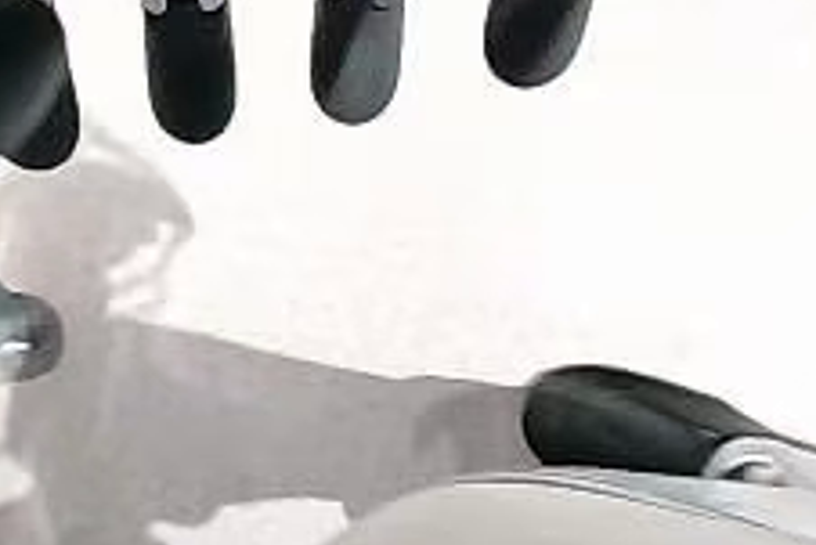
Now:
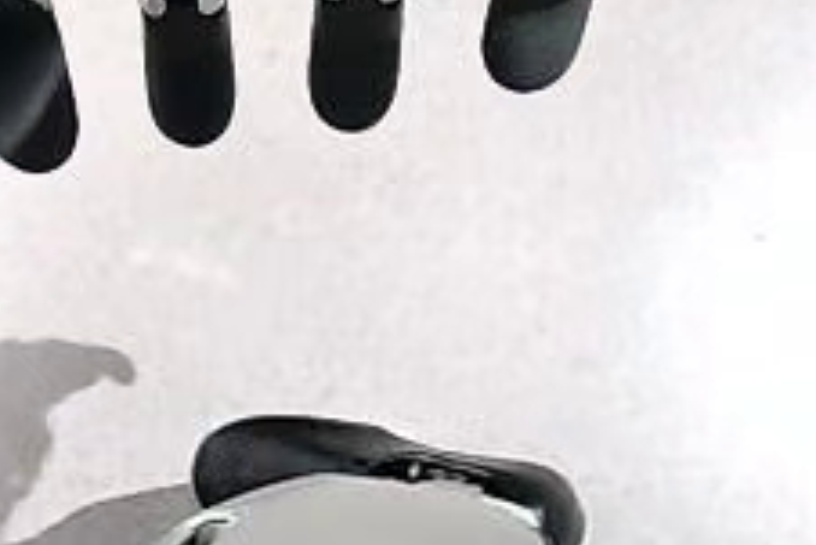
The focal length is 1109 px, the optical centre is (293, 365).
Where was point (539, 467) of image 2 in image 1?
out of view
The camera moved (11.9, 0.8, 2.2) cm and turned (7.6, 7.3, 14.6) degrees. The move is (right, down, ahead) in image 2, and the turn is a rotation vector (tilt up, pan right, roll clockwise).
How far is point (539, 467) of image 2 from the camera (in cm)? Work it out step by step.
Same point in image 1: out of view, so can't triangulate
Estimated depth ~ 63.7 cm
